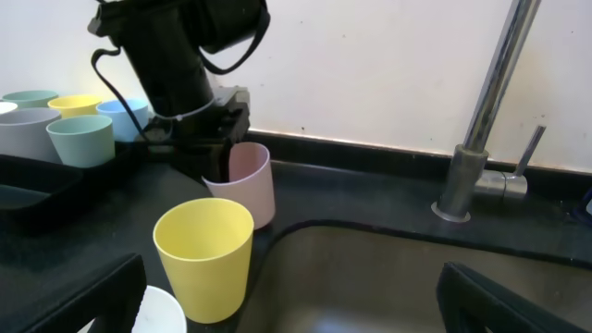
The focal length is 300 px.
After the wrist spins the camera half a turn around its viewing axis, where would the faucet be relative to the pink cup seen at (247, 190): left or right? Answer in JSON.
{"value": "left"}
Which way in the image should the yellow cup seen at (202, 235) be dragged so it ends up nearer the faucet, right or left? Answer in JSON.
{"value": "right"}
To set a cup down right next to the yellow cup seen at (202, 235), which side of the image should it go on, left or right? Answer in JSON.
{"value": "left"}
